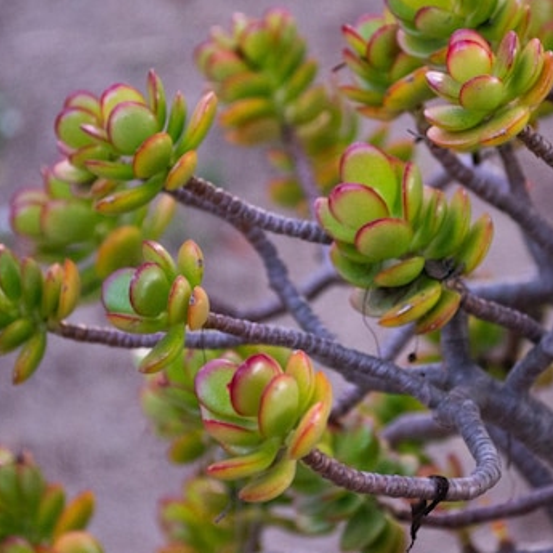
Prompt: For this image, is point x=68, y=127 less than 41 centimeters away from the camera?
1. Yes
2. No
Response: 2

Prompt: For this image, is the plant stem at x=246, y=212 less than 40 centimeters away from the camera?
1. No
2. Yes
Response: 1

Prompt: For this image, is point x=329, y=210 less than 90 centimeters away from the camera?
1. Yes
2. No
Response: 1

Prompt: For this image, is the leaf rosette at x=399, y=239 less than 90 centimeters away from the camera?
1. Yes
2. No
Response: 1

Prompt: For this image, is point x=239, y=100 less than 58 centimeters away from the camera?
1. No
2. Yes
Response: 1

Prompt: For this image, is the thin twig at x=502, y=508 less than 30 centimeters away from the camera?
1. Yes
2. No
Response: 2

